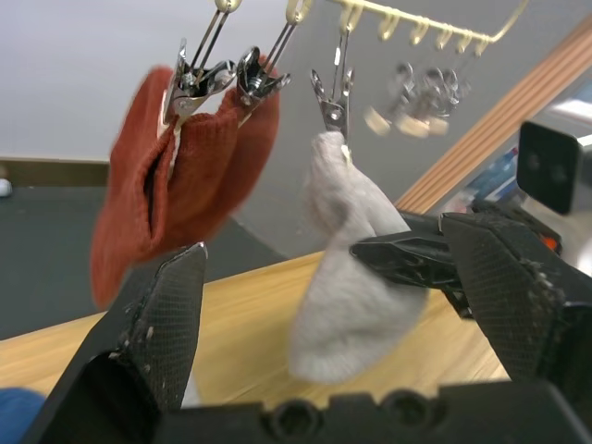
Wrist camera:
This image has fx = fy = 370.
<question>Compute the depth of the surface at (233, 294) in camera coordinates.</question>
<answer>35.8 cm.</answer>
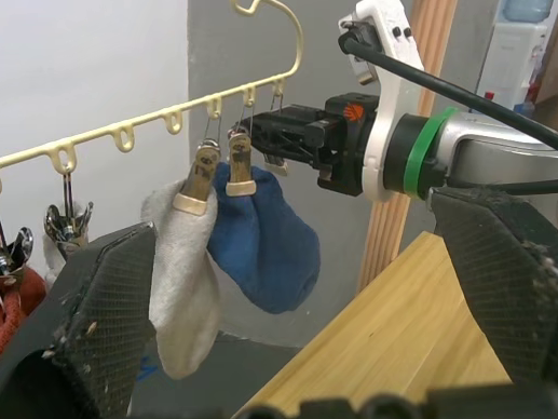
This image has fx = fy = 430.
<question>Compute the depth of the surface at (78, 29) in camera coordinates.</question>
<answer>76.8 cm.</answer>
